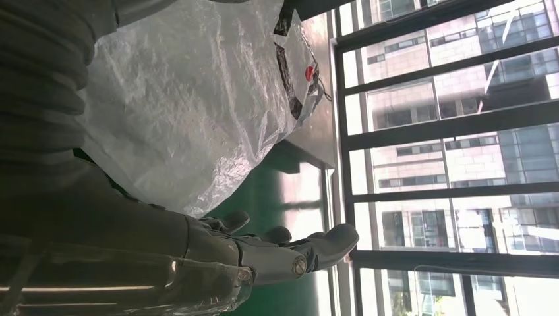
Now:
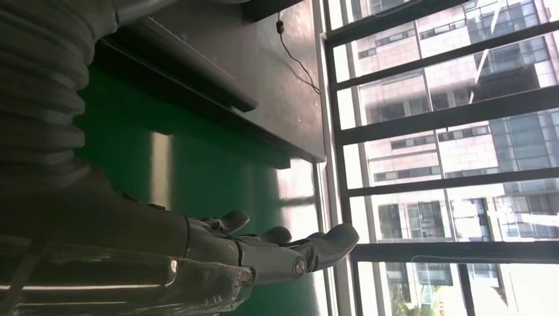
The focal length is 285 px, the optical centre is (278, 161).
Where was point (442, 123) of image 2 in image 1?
[449, 132]
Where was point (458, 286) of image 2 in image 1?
[460, 297]
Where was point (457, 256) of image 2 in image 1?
[460, 267]
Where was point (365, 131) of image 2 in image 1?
[371, 138]
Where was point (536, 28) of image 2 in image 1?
[549, 41]
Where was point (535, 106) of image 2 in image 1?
[545, 119]
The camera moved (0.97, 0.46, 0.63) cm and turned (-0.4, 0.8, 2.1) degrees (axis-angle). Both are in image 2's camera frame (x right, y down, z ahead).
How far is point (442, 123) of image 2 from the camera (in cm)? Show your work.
Same point in image 1: (449, 132)
Lens distortion: small
Without the rotation = (449, 132) rotated by (0.4, -0.8, -2.1) degrees = (443, 124)
Shift in x = 443 - 442 = 1 px, too small to triangulate
Depth by eye ≈ 232.9 cm
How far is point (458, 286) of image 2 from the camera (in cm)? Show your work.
Same point in image 1: (460, 297)
Lens distortion: small
Without the rotation = (460, 297) rotated by (0.4, -0.8, -2.1) degrees = (459, 287)
Shift in x = 459 - 458 = 1 px, too small to triangulate
Depth by eye ≈ 205.4 cm
